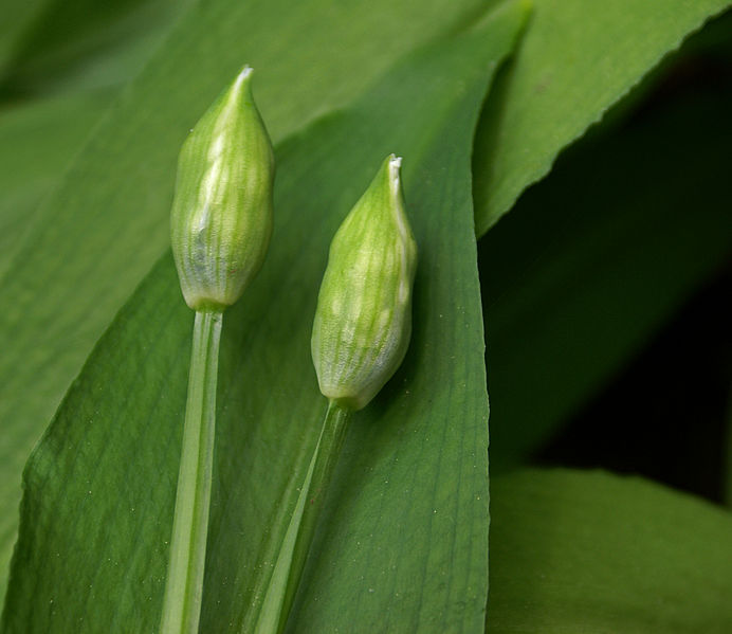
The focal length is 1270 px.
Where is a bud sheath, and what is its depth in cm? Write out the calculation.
Pixel: (366, 294)
Edges: (347, 406), (391, 155)
Span in pixels = sqrt((391 - 347)^2 + (406 - 155)^2) = 255 px
Actual span: about 2.5 cm
Depth = focal length * actual span / span in pixels = 1270 * 2.5 / 255 = 12.5 cm
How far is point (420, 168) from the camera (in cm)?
14.1
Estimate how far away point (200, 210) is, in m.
0.126
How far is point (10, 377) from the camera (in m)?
0.144
